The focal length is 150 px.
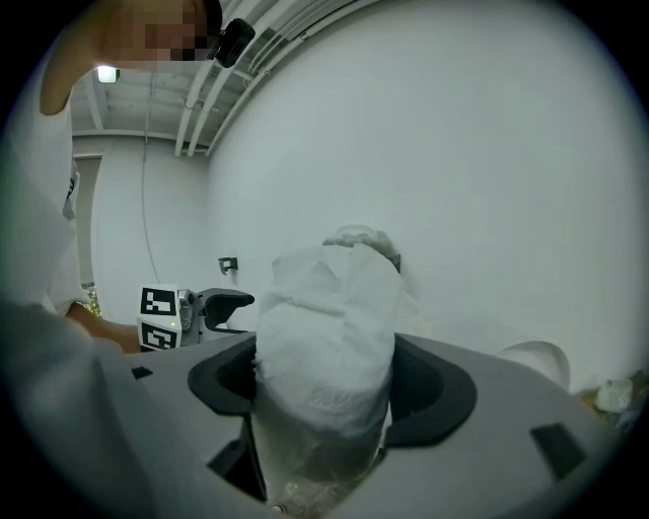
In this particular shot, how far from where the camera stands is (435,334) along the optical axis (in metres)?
0.34

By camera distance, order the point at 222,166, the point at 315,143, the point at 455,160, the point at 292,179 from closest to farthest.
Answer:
the point at 455,160 < the point at 315,143 < the point at 292,179 < the point at 222,166

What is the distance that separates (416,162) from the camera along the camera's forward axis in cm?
33.7

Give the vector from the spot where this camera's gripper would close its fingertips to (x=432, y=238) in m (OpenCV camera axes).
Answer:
(0.274, -0.099, 0.233)

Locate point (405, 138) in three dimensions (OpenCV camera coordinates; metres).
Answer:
(0.223, -0.337, 0.341)

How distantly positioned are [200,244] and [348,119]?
2.23 m

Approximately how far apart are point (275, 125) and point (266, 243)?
70.2 centimetres

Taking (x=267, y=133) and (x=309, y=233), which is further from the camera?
(x=267, y=133)

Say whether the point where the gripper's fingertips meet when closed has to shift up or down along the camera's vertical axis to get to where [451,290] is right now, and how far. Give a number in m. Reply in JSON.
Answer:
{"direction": "down", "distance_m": 0.031}

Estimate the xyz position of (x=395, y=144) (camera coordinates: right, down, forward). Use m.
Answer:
(0.201, -0.325, 0.360)

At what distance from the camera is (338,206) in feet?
1.65

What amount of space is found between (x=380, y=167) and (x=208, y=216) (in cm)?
207.2

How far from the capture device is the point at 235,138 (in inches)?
42.36

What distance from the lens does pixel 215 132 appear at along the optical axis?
145.4cm

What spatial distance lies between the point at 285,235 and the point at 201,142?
2.26 meters

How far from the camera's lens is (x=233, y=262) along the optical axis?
1095 mm

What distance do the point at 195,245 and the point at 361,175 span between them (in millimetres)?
2239

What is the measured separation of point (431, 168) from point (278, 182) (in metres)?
0.65

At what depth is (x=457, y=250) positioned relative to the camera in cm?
30.3

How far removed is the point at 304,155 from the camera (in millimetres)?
577

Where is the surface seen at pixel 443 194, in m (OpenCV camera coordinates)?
(0.291, -0.156, 0.309)

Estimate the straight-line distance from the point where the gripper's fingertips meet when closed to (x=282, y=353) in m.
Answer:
0.05

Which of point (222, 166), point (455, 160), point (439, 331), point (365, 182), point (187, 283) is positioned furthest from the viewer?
point (187, 283)

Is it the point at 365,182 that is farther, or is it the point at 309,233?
the point at 309,233

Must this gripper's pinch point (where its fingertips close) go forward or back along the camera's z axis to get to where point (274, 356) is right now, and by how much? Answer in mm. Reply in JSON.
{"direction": "back", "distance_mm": 50}

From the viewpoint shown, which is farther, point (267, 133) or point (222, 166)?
point (222, 166)

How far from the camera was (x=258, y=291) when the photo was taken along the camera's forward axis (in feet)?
2.95
